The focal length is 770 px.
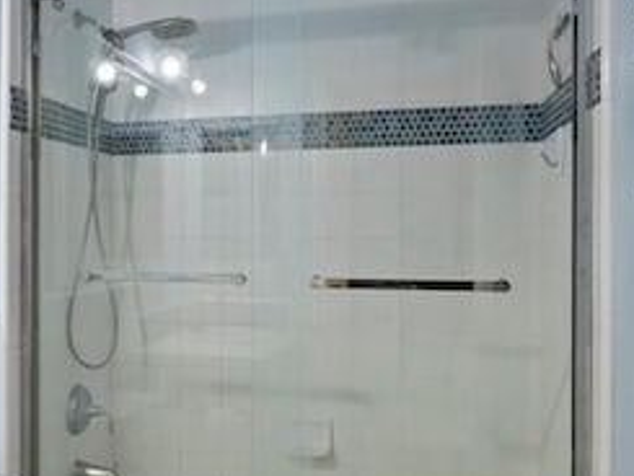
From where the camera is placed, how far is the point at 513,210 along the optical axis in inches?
90.5

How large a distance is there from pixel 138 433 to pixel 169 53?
3.98 feet

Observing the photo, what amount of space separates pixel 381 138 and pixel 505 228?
432mm

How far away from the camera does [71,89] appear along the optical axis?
223 centimetres

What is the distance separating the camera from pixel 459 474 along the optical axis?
239 cm

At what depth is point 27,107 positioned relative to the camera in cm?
201

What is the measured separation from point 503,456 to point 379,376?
0.38 m

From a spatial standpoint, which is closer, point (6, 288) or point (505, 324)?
point (6, 288)

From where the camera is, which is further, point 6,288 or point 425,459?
point 425,459

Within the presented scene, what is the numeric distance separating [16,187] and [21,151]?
107mm

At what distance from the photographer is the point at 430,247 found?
2.39 meters

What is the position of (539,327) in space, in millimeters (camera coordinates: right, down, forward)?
(561, 229, 2193)

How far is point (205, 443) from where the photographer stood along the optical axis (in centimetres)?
244

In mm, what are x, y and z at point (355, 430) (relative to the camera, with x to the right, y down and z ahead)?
(96, 567, 2381)

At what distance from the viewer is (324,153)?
234 centimetres

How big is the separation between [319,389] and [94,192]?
917mm

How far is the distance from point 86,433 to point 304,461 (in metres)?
0.67

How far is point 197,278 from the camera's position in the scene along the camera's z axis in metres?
2.39

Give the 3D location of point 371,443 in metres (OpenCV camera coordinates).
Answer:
(0.14, 0.60, 2.39)

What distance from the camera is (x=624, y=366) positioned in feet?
5.77

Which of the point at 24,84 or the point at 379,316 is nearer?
the point at 24,84
